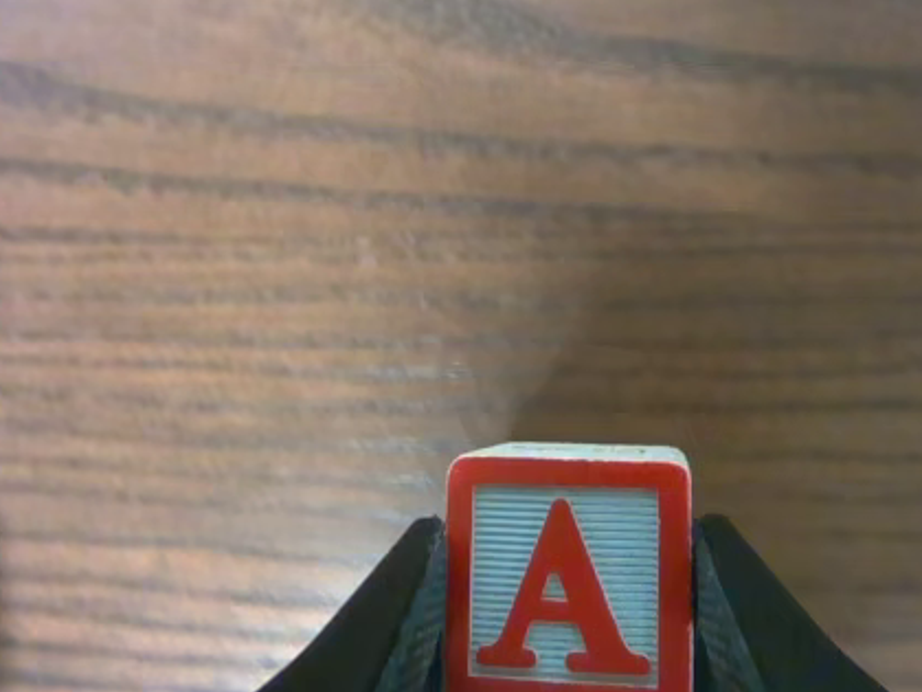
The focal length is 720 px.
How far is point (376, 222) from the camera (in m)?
0.125
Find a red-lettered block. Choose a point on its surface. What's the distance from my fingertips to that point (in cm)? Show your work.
Where the fingertips would meet: pixel (556, 575), depth ~ 9.5 cm
Red-lettered block: pixel (567, 512), depth ~ 8.2 cm
Ahead = object depth - fingertip depth = 8.2 - 9.5 = -1.3 cm
Right of the fingertips ~ 0.1 cm
Down from the fingertips ~ -1.2 cm
Straight-line distance = sqrt(ahead**2 + right**2 + down**2) = sqrt((-1.3)**2 + 0.1**2 + (-1.2)**2) = 1.8 cm
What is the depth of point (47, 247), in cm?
13.4
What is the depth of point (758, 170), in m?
0.118
